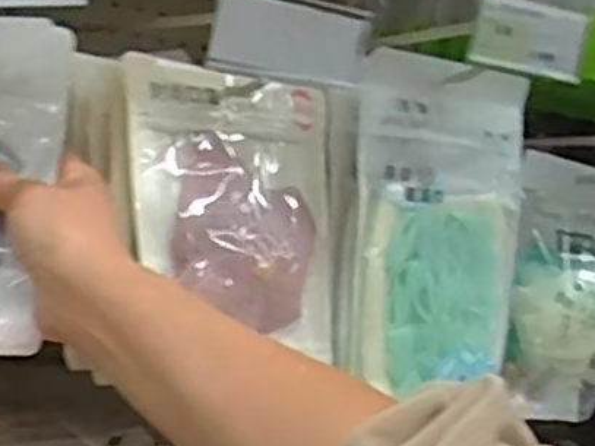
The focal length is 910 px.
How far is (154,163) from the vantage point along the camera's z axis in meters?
0.506

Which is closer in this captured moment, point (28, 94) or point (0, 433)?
point (28, 94)

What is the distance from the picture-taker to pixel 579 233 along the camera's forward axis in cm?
78.8

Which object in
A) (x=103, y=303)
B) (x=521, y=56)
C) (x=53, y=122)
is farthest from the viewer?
(x=521, y=56)

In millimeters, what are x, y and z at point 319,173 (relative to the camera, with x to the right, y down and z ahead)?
(14, -33, 616)

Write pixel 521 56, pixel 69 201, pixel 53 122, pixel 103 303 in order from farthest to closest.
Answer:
pixel 521 56, pixel 53 122, pixel 69 201, pixel 103 303

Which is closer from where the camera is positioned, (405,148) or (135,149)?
(135,149)

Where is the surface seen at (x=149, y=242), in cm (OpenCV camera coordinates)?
(-8.2, 1.0, 49.8)

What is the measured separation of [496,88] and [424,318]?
172 millimetres

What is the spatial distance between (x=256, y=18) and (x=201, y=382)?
0.645ft

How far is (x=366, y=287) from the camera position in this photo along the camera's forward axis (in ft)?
1.996

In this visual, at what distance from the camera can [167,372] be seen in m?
0.385

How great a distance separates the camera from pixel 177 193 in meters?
0.520

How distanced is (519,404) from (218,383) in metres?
0.485

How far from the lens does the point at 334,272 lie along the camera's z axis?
607 mm

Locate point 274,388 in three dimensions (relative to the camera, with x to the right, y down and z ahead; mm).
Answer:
(-10, 67, 365)

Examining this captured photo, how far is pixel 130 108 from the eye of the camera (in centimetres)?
49.6

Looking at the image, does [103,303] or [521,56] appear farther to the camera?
[521,56]

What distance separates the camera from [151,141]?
19.64 inches

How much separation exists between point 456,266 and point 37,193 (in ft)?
1.028

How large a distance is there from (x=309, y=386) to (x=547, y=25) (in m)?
0.334

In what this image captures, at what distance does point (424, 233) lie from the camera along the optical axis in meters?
0.621

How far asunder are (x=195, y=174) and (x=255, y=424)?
203mm
